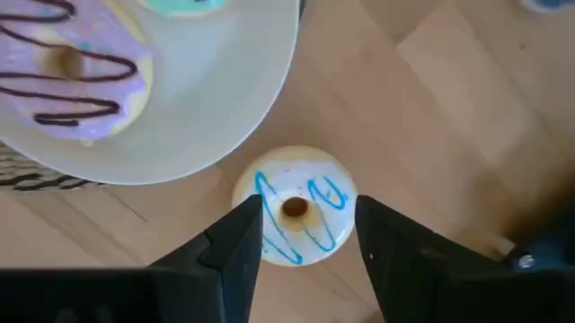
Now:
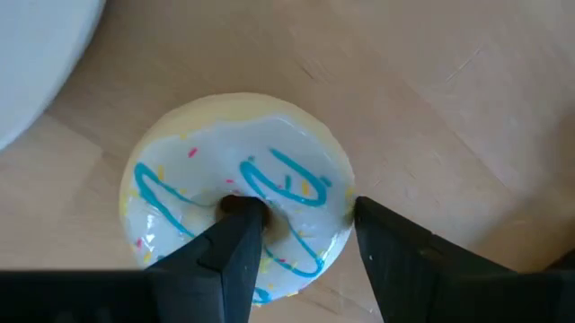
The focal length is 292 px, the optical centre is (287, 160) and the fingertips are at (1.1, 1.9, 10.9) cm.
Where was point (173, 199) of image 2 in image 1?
[270, 193]
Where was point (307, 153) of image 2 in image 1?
[340, 181]
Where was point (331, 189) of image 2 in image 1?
[347, 202]
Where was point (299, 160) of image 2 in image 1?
[335, 183]
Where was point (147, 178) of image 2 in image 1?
[261, 179]
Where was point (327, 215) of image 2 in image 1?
[343, 216]
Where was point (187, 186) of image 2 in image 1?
[280, 187]
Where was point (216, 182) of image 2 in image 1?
[294, 188]
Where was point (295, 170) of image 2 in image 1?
[332, 188]
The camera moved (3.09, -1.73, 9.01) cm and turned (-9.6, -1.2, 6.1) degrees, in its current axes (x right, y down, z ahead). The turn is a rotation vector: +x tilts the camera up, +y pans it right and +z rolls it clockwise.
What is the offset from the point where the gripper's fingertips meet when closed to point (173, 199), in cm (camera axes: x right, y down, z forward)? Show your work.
In image 1: (270, 193)
Lens distortion: small
With the camera's turn undone = (270, 193) rotated by (9.6, 1.2, -6.1) degrees = (277, 145)
Parallax in x = 277 - 173 = 104 px
Pixels from centre = 277 - 287 = -10 px
Depth = (focal length * move right - pixels from centre * move ahead) / parallax = (292 * 3.09 - (-10) * 9.01) / 104 = (902.28 - (-90.1)) / 104 = 992.38 / 104 = 9.5 cm
Right of the camera = (x - centre x) * depth / focal length = (173 - 287) * 9.5 / 292 = -3.7 cm
Down from the camera = (y - centre y) * depth / focal length = (199 - 160) * 9.5 / 292 = 1.3 cm
From the fingertips = (right, down, depth) - fingertips = (-3.7, 1.3, 9.5) - (1.1, 1.9, 10.9) = (-4.8, -0.6, -1.4) cm
If I closed now, would that point be between the fingertips? maybe
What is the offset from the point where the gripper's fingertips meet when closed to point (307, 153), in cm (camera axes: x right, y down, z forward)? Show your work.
In image 1: (340, 181)
Lens distortion: small
With the camera's turn undone = (340, 181) rotated by (9.6, 1.2, -6.1) degrees = (346, 126)
Parallax in x = 346 - 307 = 39 px
Pixels from centre = 346 - 287 = 59 px
Depth = (focal length * move right - pixels from centre * move ahead) / parallax = (292 * 3.09 - 59 * 9.01) / 39 = (902.28 - 531.59) / 39 = 370.69 / 39 = 9.5 cm
Right of the camera = (x - centre x) * depth / focal length = (307 - 287) * 9.5 / 292 = 0.7 cm
Down from the camera = (y - centre y) * depth / focal length = (153 - 160) * 9.5 / 292 = -0.2 cm
From the fingertips = (right, down, depth) - fingertips = (0.7, -0.2, 9.5) - (1.1, 1.9, 10.9) = (-0.4, -2.1, -1.4) cm
If I closed now, would that point be between the fingertips? no
